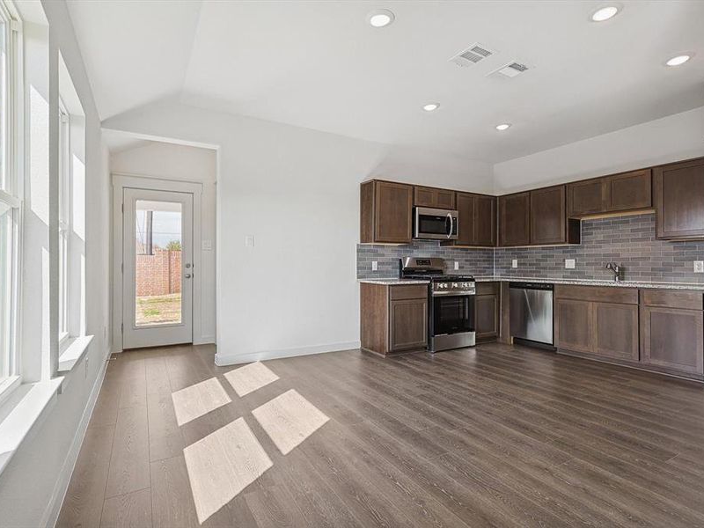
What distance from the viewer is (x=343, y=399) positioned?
3.17 m

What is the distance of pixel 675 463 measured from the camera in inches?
86.8

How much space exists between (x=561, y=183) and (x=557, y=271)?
121 cm

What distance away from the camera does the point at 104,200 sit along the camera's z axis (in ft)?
13.7

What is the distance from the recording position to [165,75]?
325cm

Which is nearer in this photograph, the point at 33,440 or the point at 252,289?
the point at 33,440

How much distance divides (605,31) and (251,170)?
11.0 ft

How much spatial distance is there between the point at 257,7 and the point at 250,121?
199 centimetres

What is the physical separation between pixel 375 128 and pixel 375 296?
2.04 metres

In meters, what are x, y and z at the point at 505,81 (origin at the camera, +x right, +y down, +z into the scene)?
(1.37, -1.63, 3.55)

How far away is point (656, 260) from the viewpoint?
453cm

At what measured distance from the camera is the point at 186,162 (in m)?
5.16

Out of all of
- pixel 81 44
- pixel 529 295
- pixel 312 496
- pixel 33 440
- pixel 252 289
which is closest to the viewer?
pixel 33 440

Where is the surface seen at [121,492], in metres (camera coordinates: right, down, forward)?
(-1.12, 1.11, 1.89)

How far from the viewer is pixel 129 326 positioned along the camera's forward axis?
487 centimetres

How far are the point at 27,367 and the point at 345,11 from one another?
2581 mm

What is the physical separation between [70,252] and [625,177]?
5.39 meters

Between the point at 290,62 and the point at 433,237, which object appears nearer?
the point at 290,62

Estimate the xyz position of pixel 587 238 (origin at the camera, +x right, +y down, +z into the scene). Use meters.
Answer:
(3.07, -0.33, 5.23)

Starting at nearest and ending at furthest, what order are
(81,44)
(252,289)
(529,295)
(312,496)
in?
1. (312,496)
2. (81,44)
3. (252,289)
4. (529,295)

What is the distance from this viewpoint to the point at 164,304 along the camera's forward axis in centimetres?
507

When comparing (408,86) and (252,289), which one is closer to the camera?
(408,86)

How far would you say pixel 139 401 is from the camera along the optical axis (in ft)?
10.1
